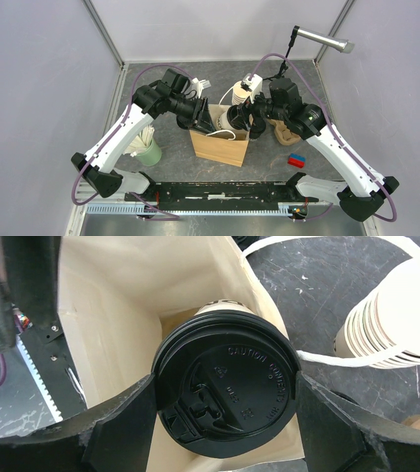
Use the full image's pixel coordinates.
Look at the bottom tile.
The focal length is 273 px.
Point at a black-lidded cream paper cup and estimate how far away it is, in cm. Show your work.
Position in the image: (225, 392)
Edge pixels: (225, 309), (225, 457)
Size in pixels = 457 - 309 = 148 px
Actual size ~ 8.5 cm
Distance = focal length * actual size / size in pixels = 273 * 8.5 / 148 = 15.7 cm
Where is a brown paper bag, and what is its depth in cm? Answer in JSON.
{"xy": [128, 292], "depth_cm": 28.6}
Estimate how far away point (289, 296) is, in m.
0.455
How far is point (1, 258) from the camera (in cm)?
11.8
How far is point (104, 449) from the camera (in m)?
0.081
